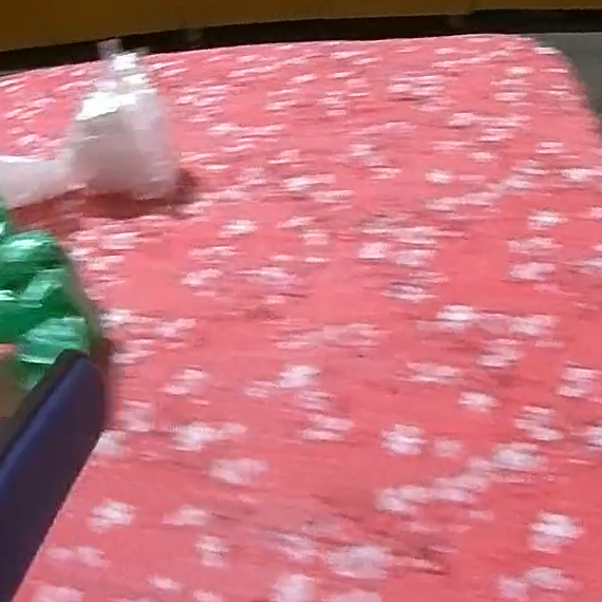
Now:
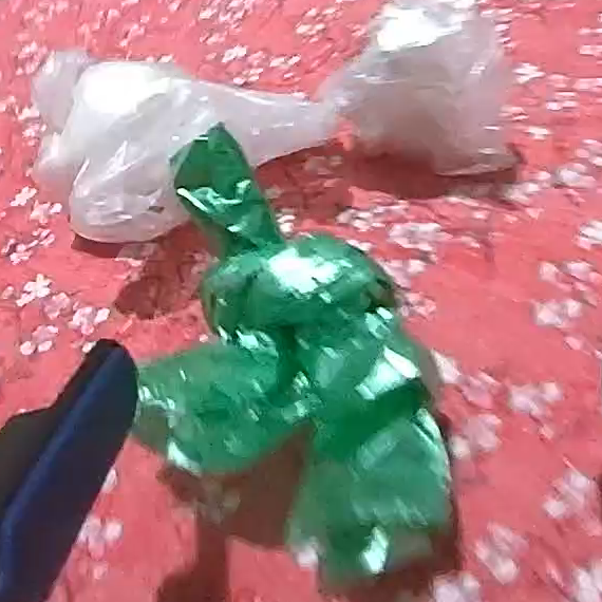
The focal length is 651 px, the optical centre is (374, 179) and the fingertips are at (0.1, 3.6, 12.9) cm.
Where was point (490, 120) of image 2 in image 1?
[158, 159]
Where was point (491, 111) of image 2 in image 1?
[159, 153]
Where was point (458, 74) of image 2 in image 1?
[131, 130]
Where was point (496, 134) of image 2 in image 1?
[165, 168]
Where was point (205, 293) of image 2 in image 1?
out of view
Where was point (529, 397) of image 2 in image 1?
[168, 327]
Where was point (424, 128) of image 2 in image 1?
[118, 169]
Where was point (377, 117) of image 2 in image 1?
[89, 165]
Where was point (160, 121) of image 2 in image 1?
out of view
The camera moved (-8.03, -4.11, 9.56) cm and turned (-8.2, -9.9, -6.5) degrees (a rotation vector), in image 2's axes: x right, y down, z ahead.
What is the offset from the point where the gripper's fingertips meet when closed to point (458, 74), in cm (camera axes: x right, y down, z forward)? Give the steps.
In image 1: (131, 130)
Lens distortion: too large to triangulate
Depth by eye: about 19.3 cm
Right of the camera = (x - centre x) * depth / focal length = (458 - 374) * 19.3 / 651 = 2.5 cm
Down from the camera = (y - centre y) * depth / focal length = (74 - 179) * 19.3 / 651 = -3.1 cm
From the fingertips = (right, down, depth) - fingertips = (2.5, -3.1, 19.3) - (0.1, 3.6, 12.9) = (2.4, -6.7, 6.4) cm
Between the fingers? no
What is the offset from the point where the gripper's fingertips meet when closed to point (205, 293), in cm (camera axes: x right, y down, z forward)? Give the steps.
In image 1: out of view, so can't triangulate
Depth by eye: about 15.5 cm
Right of the camera: about -4.2 cm
Down from the camera: about 2.8 cm
From the fingertips = (right, down, depth) - fingertips = (-4.2, 2.8, 15.5) - (0.1, 3.6, 12.9) = (-4.3, -0.8, 2.6) cm
Between the fingers? no
